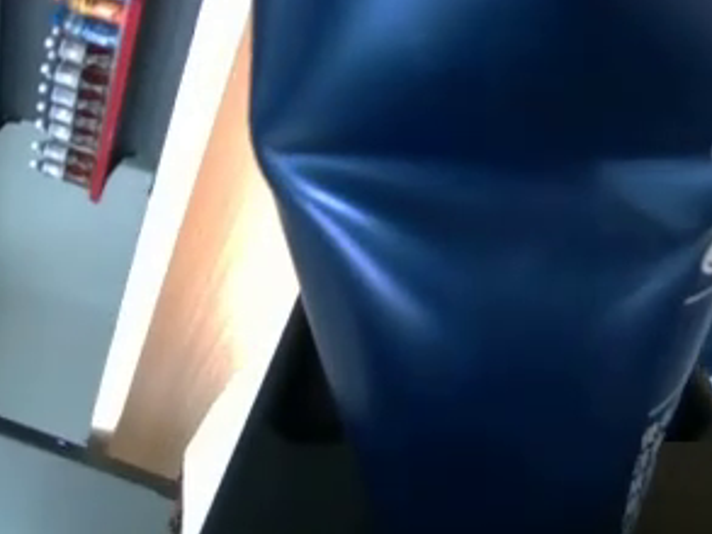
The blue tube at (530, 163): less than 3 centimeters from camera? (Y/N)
N

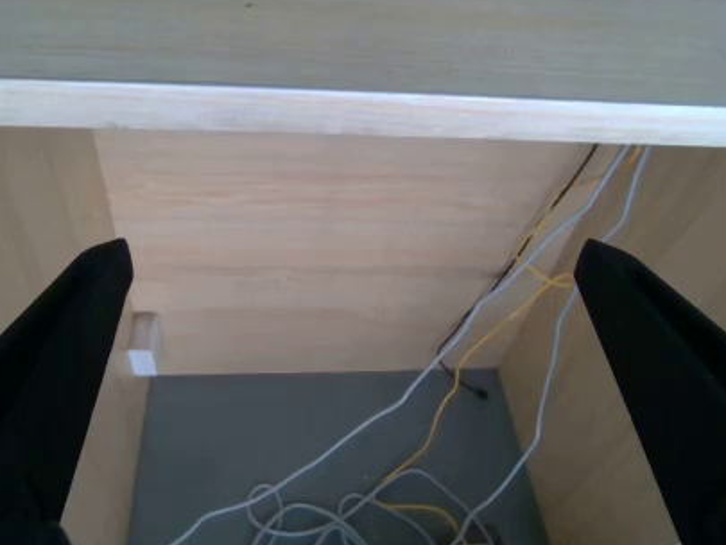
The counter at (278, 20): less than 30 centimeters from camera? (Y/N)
Y

